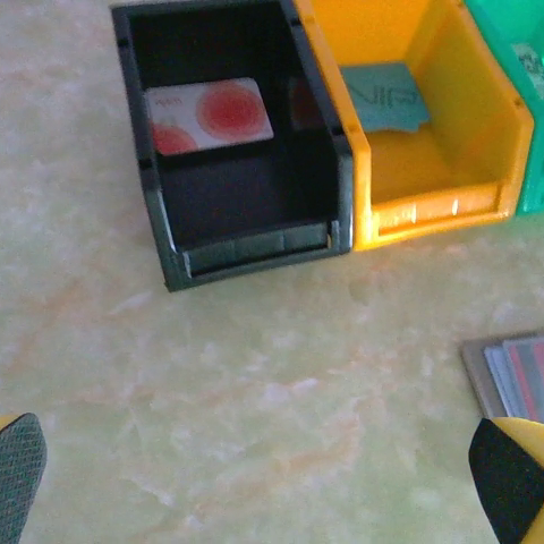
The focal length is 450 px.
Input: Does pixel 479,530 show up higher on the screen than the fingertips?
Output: Nope.
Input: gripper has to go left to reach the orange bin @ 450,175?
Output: Nope
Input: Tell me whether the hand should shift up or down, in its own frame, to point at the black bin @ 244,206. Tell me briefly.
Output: It's down in the gripper's frame.
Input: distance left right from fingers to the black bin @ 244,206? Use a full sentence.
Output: I need to move sideways to line up with the black bin @ 244,206, and the move is 12 millimeters left.
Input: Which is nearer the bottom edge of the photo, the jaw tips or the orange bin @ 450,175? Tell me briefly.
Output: The jaw tips are closer to the bottom edge than the orange bin @ 450,175.
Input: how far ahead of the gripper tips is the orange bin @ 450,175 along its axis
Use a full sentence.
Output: The axial distance from the jaws to the orange bin @ 450,175 is 271 millimeters.
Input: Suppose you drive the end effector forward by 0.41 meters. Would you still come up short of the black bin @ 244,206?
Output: Nope
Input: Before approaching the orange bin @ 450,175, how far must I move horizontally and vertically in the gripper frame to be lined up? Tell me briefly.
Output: Shift 147 millimeters right and 30 millimeters down.
